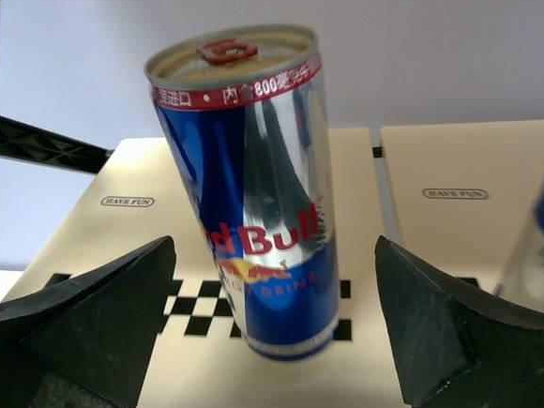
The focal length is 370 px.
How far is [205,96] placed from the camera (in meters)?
0.093

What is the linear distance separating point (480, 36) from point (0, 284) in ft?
2.218

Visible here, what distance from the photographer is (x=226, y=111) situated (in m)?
0.094

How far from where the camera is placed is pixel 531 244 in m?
0.136

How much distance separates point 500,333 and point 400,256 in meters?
0.058

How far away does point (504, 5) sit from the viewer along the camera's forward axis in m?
0.266

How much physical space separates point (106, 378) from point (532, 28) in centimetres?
34.9

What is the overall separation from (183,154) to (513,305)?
0.093m

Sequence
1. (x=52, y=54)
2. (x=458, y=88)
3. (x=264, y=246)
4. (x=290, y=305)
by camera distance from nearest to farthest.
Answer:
(x=264, y=246) → (x=290, y=305) → (x=458, y=88) → (x=52, y=54)

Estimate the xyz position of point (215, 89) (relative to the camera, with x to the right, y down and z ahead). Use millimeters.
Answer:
(-14, -28, 92)

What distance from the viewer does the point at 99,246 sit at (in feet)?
0.816

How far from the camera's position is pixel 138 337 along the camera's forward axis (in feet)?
0.385

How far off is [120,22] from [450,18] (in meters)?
0.270

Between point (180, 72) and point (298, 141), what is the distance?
37 millimetres

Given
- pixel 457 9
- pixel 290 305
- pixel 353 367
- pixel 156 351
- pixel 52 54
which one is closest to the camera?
pixel 290 305

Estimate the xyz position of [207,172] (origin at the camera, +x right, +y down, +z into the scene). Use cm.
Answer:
(-1.8, -0.9, 10.7)

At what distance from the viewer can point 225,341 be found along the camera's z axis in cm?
18.3

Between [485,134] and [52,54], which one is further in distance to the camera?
[52,54]

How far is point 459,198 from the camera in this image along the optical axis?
0.236 metres

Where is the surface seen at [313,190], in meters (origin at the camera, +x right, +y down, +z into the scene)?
(0.014, -0.004, 0.119)

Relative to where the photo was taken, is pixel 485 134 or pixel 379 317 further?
pixel 485 134

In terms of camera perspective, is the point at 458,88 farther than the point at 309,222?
Yes

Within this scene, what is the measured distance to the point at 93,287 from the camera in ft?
0.312
